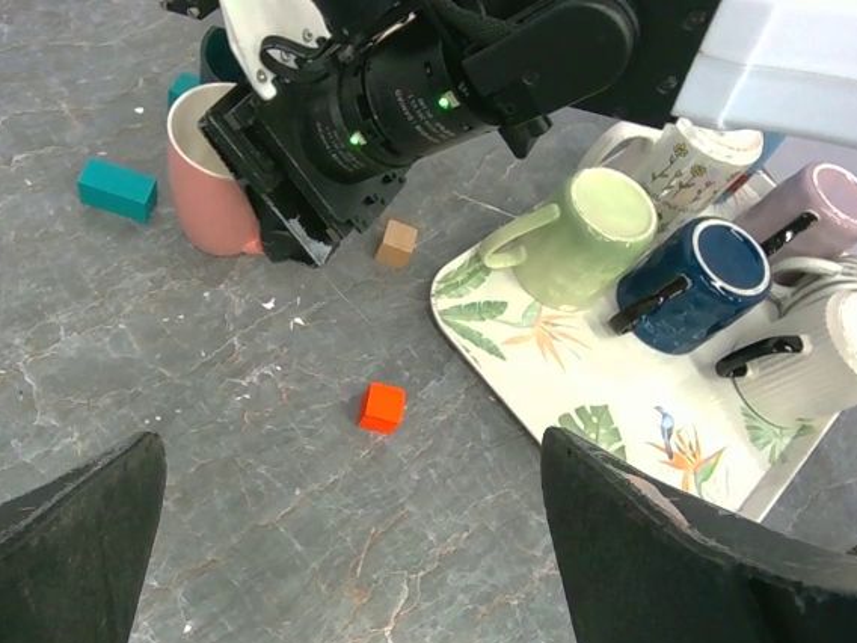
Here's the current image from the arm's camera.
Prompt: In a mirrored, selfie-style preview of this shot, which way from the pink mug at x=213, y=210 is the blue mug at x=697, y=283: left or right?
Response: left

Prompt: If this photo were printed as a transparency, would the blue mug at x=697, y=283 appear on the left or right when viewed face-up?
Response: right

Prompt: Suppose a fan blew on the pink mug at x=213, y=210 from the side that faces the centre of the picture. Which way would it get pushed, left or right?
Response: left

